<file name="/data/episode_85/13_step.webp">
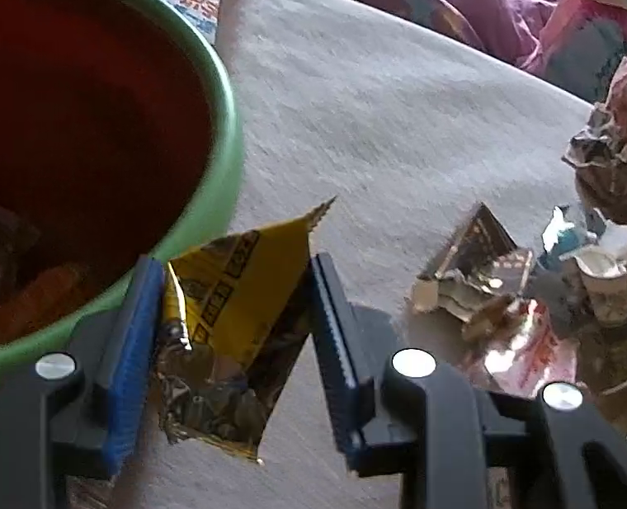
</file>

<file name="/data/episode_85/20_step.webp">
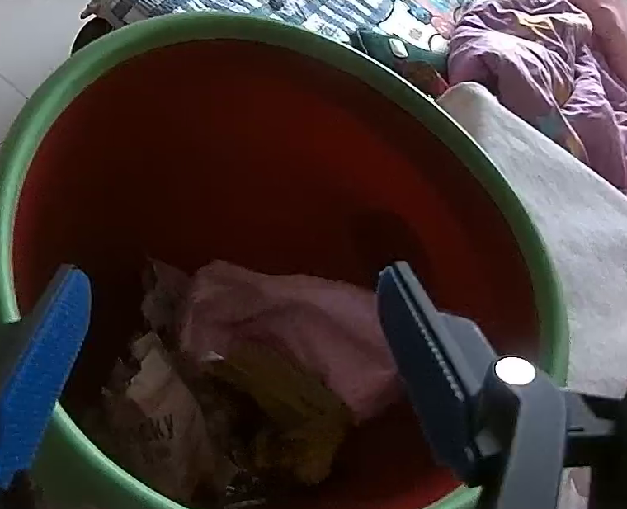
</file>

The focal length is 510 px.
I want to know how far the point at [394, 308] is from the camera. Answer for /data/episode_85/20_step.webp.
0.112 m
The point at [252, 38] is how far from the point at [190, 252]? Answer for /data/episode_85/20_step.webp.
0.165 m
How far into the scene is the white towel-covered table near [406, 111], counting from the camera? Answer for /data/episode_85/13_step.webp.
0.332 m
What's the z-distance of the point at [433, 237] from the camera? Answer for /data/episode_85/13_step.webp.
0.287 m
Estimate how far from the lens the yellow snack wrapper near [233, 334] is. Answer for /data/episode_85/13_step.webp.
0.115 m
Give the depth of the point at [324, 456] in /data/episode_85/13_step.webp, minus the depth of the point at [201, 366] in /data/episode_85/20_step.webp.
-0.079 m
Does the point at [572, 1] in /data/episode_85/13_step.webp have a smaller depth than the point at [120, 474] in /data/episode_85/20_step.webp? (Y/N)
N
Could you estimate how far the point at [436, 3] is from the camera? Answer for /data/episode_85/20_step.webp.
1.314 m
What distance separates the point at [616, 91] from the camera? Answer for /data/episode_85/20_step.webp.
1.302 m
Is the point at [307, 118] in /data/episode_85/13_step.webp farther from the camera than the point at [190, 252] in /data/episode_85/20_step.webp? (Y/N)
N
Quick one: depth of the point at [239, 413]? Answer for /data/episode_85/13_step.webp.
0.113 m
